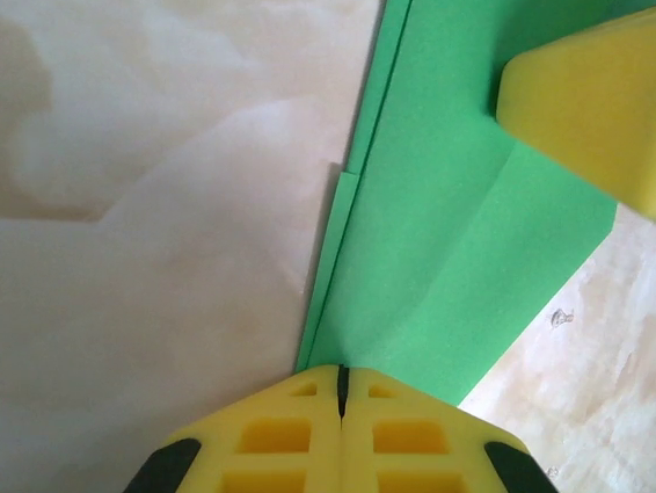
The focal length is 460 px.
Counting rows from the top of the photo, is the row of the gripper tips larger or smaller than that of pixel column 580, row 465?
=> smaller
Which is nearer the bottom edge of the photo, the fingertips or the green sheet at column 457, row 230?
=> the fingertips
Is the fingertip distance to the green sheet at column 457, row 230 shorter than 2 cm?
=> no
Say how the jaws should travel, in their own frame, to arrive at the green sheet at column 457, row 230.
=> right by 2.6 cm, up by 2.5 cm, forward by 2.4 cm
